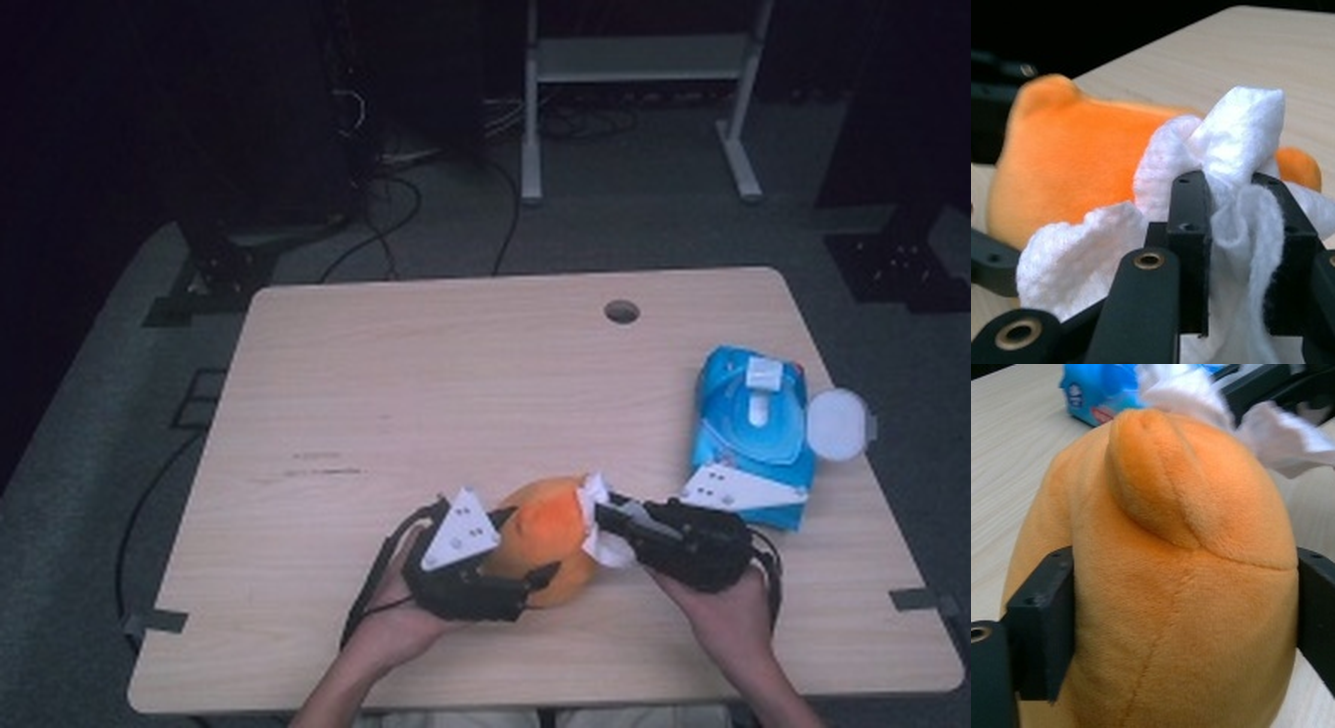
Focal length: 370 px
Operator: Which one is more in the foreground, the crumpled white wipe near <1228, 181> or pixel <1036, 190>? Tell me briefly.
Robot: It looks like the crumpled white wipe near <1228, 181> is nearer.
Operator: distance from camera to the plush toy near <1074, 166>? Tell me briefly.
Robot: Roughly 13.2 cm from the viewpoint.
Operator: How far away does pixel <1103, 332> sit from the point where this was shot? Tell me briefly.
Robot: Maybe 5.4 cm.
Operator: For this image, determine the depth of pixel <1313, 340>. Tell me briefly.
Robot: I'd estimate 6.9 cm.
